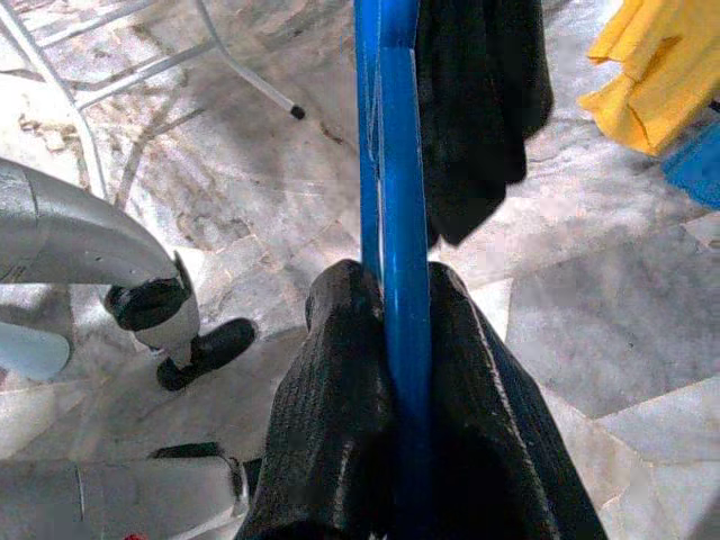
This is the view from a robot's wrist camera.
Q1. Does the spot at pixel (647, 169) lie farther from the camera than the blue bar at (394, 169)? Return a boolean.
A1. True

Q2. how far away is the spot at pixel (38, 219) from the camera in this shot
Use cm. Roughly is fine. Just the number.
A2. 36

Q3. how far between the spot at pixel (321, 86) and the spot at pixel (23, 115)
Use cm. Roughly is fine. Just the number.
A3. 73

Q4. Which of the spot at pixel (321, 86) and the spot at pixel (716, 293) is at the front, depth-wise?
A4. spot at pixel (716, 293)

Q5. The spot at pixel (219, 164) is how far from the camera? Use cm. Roughly is fine. Just the number.
A5. 102

Q6. Between the spot at pixel (647, 169) and the blue bar at (394, 169), how far is it? Use cm. Roughly is fine. Just the number.
A6. 114

